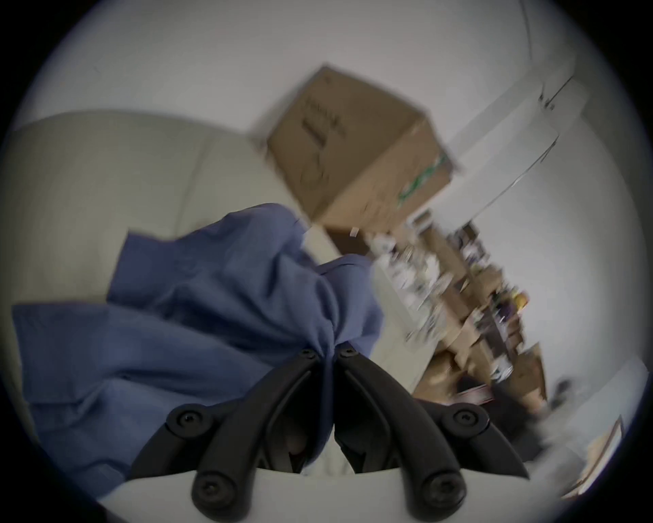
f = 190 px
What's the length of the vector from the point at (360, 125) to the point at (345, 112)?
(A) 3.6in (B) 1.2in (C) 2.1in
A
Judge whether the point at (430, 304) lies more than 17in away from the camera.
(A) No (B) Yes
B
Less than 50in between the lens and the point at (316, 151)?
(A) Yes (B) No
A
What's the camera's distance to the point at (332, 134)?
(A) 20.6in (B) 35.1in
A
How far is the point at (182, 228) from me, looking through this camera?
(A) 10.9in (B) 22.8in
A
